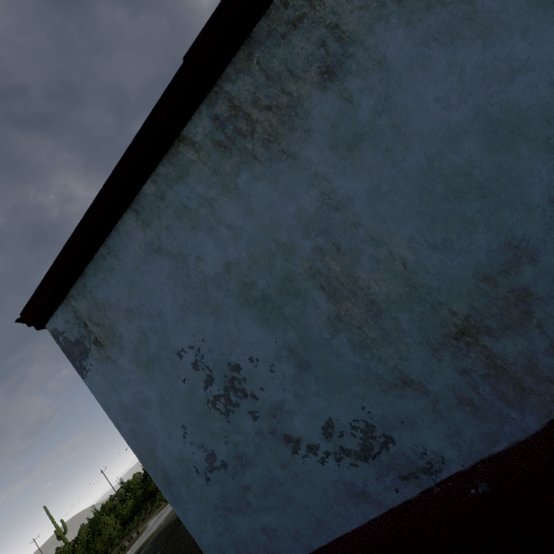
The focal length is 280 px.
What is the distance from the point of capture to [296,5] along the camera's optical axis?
6.20 feet

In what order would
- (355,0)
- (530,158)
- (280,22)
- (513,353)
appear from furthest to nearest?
1. (280,22)
2. (355,0)
3. (513,353)
4. (530,158)

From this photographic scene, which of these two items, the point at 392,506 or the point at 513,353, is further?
the point at 392,506

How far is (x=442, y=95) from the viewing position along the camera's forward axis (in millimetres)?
1668

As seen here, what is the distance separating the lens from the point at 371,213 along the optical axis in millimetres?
1848

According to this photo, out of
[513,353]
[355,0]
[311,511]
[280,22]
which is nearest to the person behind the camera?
[513,353]

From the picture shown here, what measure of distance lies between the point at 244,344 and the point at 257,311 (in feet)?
0.98

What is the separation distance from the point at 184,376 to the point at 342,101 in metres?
2.47

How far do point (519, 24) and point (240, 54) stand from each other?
1709mm

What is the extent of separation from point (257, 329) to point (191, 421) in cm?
110

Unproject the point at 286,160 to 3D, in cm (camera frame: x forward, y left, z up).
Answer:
(200, -7, 84)

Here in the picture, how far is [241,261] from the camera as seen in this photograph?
2.18 meters

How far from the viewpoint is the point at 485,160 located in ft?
5.34

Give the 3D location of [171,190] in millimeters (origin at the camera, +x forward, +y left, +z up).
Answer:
(2326, 883, 723)

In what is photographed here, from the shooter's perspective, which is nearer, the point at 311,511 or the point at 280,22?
the point at 280,22

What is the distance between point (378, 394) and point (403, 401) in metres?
0.16

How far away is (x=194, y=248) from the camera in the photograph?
2303 millimetres

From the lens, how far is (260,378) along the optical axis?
7.25 feet

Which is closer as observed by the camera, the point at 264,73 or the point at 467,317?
the point at 467,317

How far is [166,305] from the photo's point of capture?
2.44m

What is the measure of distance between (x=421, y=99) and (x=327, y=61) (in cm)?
67

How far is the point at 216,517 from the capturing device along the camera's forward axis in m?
2.46

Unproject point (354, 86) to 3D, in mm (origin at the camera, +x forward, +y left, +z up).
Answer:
(1816, -508, 1252)
